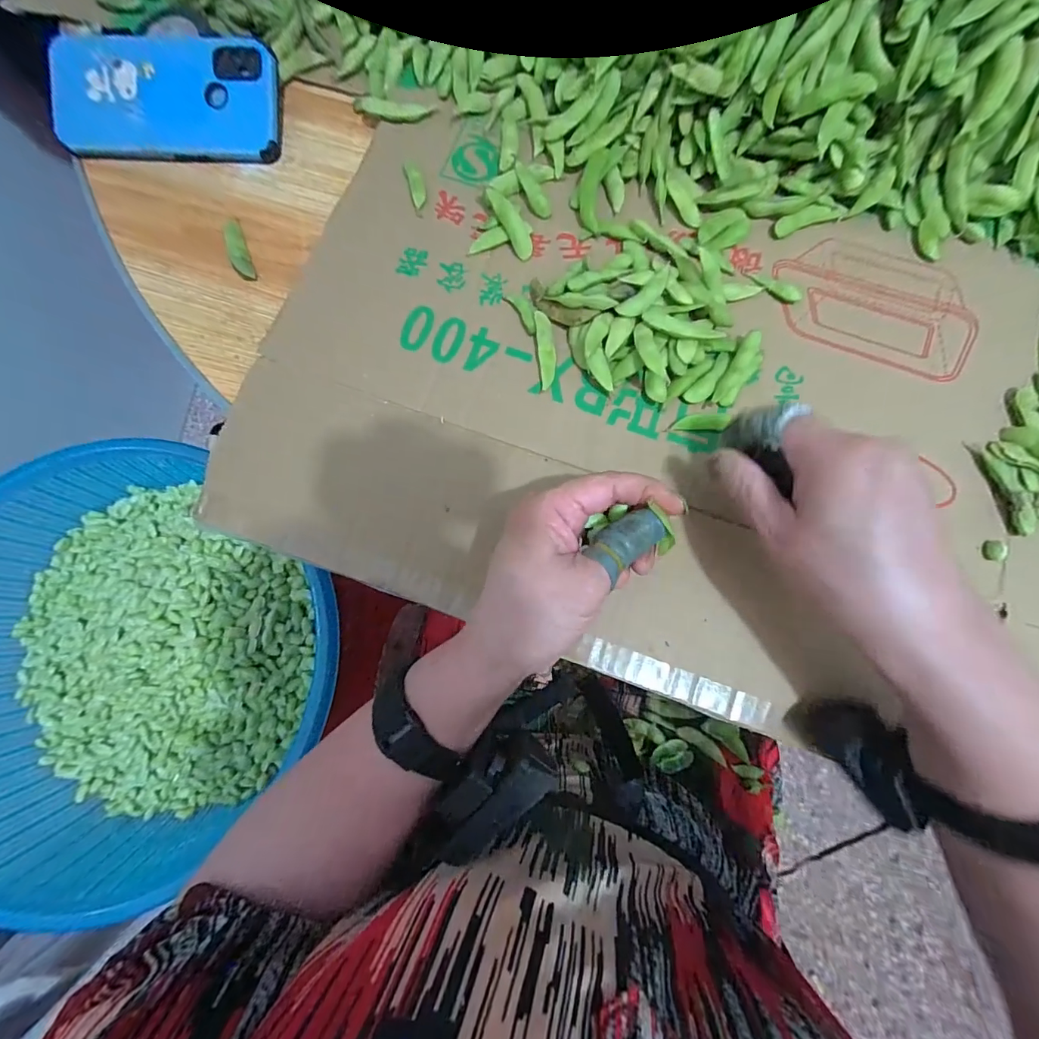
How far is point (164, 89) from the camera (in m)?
0.32
